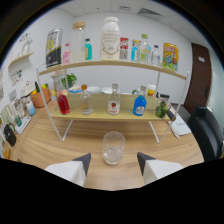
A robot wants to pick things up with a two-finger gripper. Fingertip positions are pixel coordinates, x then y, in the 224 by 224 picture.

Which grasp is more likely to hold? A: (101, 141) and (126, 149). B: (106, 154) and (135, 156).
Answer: A

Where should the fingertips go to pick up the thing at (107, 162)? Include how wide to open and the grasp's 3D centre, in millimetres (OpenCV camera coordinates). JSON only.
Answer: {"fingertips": [[100, 144], [127, 146]], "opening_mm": 82, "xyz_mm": [5, 99, 250]}

